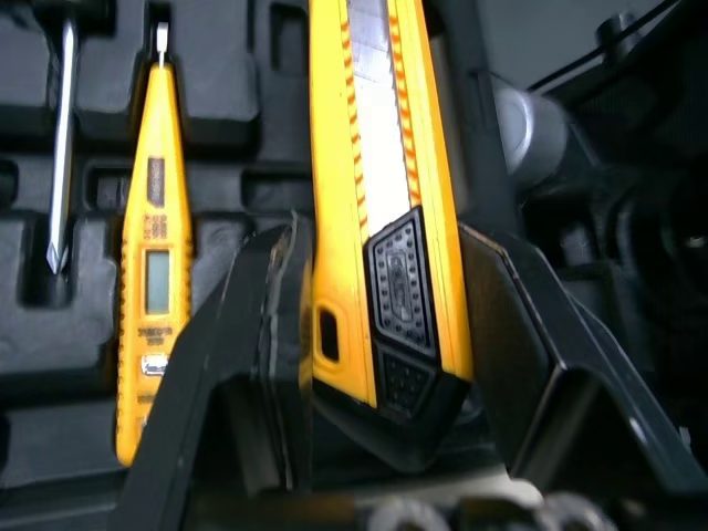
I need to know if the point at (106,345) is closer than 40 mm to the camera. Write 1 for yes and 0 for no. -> 0
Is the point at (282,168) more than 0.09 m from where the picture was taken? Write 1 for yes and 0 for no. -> 1
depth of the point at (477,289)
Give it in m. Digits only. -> 0.081
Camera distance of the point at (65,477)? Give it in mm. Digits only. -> 103
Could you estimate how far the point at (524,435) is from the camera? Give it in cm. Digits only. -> 6.6
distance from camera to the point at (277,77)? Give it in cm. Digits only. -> 14.5
